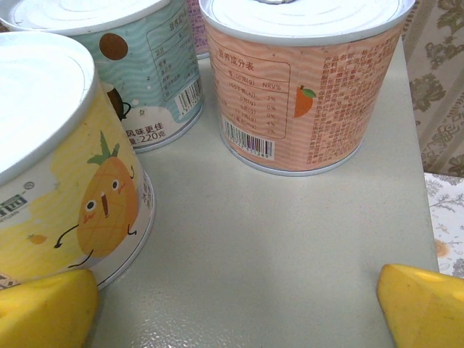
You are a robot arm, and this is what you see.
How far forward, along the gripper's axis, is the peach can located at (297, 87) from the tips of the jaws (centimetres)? About 2.4 cm.
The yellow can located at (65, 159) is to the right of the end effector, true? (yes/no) No.
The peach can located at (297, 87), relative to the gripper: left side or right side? Right.
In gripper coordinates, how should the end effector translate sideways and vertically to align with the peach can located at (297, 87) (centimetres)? Right 1.9 cm, up 5.8 cm.
